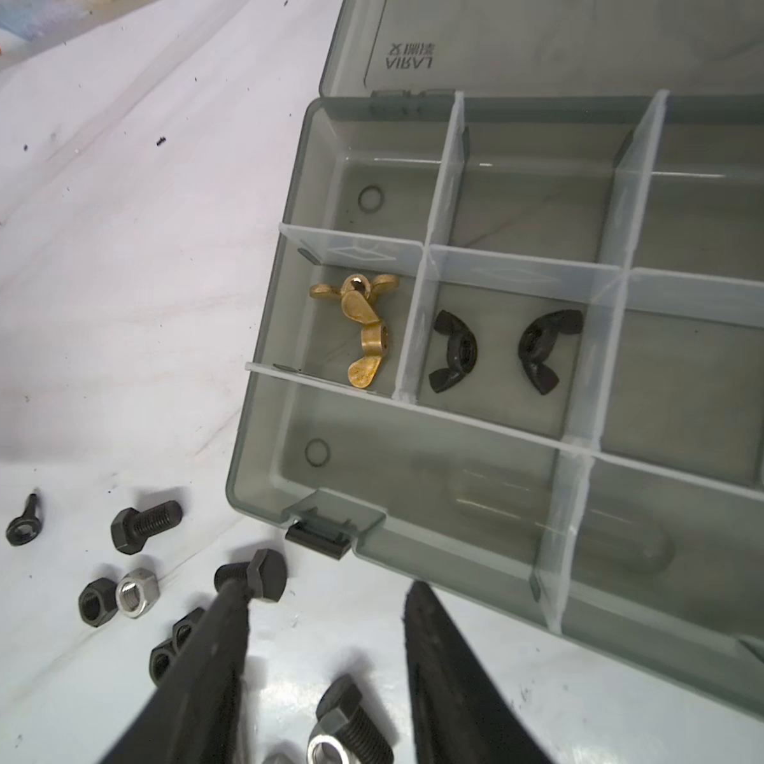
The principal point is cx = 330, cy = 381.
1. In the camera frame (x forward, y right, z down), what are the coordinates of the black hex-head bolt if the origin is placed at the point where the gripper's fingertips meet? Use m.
(0.173, -0.112, 0.041)
